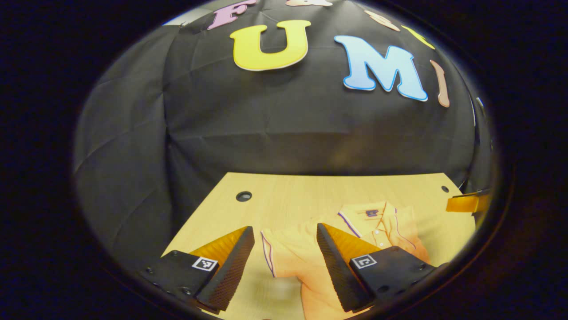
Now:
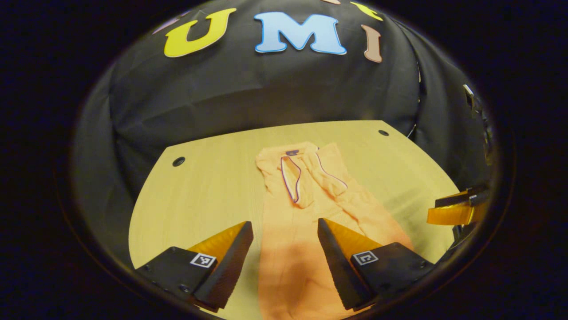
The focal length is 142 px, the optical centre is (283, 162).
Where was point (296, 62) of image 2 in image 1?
[384, 106]
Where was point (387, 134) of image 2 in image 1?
[447, 190]
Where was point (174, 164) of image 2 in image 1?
[236, 196]
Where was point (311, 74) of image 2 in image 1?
[395, 122]
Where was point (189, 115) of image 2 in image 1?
[261, 146]
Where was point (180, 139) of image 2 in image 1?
[246, 168]
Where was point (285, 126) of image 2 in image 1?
[362, 175]
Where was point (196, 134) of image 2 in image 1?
[265, 167]
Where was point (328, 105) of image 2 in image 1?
[404, 157]
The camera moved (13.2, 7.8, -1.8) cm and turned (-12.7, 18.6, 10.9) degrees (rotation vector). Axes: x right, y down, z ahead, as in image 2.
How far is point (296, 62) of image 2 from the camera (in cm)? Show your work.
Same point in image 1: (384, 106)
Lens distortion: too large to triangulate
Depth by eye ~ 44.7 cm
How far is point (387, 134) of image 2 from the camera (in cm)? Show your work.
Same point in image 1: (447, 190)
Lens distortion: too large to triangulate
Depth by eye ~ 55.3 cm
